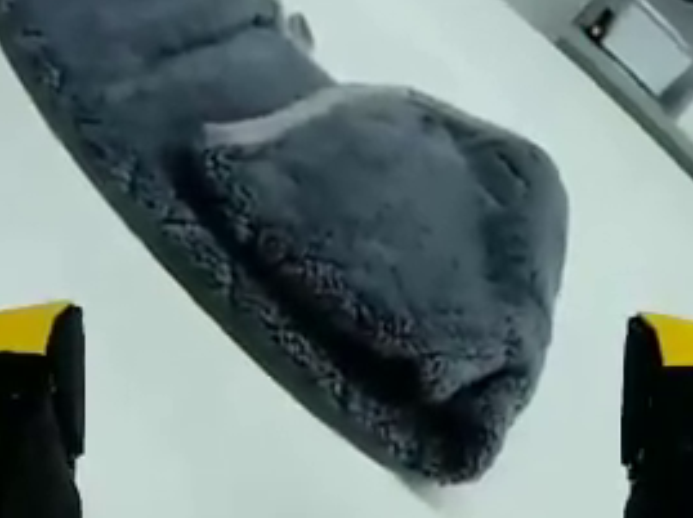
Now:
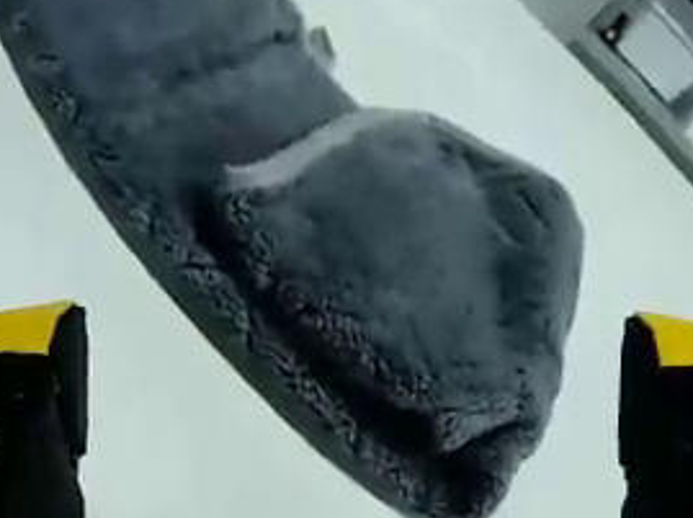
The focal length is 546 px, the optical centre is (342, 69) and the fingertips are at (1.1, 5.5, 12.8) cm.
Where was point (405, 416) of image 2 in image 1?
[391, 363]
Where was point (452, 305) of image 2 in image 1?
[437, 259]
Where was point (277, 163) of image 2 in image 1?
[256, 125]
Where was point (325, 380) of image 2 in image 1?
[309, 331]
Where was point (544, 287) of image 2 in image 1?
[526, 243]
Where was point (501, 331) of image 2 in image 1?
[488, 284]
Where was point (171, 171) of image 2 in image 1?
[152, 136]
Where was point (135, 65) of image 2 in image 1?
[116, 40]
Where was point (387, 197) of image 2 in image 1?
[368, 162]
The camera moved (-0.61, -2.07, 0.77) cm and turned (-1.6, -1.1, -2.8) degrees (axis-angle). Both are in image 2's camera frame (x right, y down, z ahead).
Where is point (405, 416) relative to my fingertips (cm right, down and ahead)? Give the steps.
In image 1: (391, 363)
Lens distortion: too large to triangulate
Estimated depth ≈ 14.4 cm
Right of the camera ≈ 2.0 cm
Down from the camera ≈ 10.8 cm
Offset = (right, down, depth) − fingertips = (2.0, 10.8, 14.4) − (1.1, 5.5, 12.8) = (0.9, 5.3, 1.6) cm
Between the fingers? no
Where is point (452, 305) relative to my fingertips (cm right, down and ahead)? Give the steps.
In image 1: (437, 259)
Lens distortion: too large to triangulate
Estimated depth ≈ 18.1 cm
Right of the camera ≈ 4.0 cm
Down from the camera ≈ 8.5 cm
Offset = (right, down, depth) − fingertips = (4.0, 8.5, 18.1) − (1.1, 5.5, 12.8) = (2.9, 3.0, 5.3) cm
Between the fingers? no
